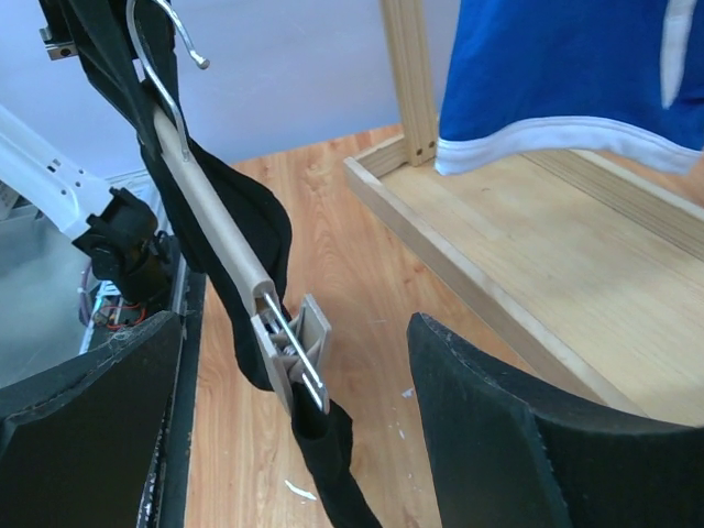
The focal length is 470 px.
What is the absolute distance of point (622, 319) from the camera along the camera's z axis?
486 mm

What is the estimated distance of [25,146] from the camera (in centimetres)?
45.4

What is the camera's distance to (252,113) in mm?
780

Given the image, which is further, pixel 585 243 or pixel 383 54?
pixel 383 54

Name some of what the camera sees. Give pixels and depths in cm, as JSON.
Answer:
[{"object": "clip", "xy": [296, 345], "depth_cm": 16.8}, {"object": "black cloth", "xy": [262, 220], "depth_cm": 28.4}]

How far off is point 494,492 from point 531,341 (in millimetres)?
388

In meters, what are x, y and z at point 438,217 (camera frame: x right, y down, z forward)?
(0.110, -0.060, 0.623)

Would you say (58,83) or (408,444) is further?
(58,83)

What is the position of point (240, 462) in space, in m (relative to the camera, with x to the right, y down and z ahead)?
(-0.108, 0.192, 0.449)

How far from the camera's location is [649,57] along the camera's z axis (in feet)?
0.77

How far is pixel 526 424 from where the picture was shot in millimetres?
70

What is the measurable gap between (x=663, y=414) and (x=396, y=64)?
0.46 m

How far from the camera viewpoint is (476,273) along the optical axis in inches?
19.43

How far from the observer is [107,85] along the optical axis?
0.28 m

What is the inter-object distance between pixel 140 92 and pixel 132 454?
21.3 centimetres

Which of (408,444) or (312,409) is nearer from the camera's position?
(312,409)

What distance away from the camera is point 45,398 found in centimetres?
7.5

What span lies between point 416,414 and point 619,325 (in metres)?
0.22
